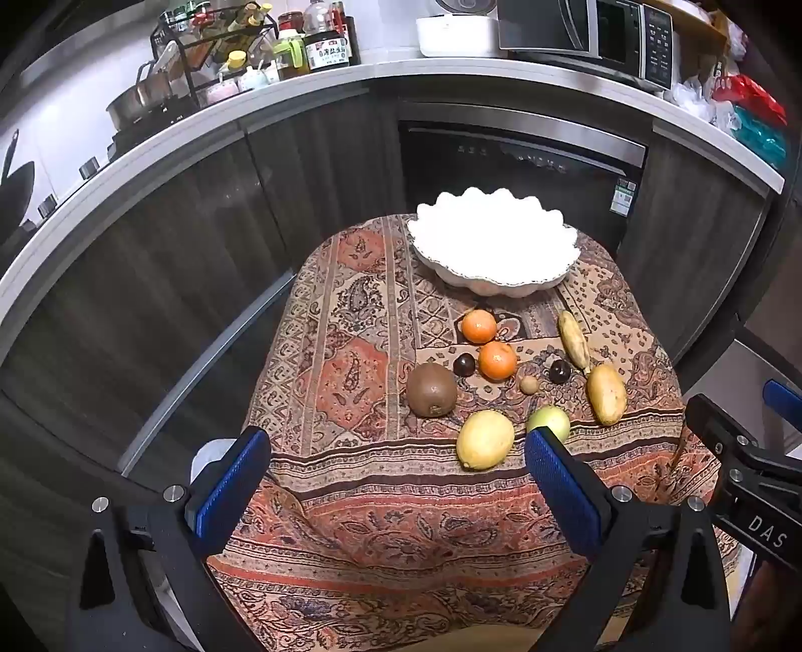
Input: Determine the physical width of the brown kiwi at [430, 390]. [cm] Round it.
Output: 5cm
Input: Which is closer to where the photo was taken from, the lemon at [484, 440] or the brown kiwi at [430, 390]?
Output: The lemon
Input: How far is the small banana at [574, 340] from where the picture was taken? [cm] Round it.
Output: 36cm
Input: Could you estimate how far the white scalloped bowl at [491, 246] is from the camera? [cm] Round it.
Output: 52cm
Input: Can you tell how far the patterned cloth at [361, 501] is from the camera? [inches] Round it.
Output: 11in
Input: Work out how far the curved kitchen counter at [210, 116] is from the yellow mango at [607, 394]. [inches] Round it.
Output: 26in
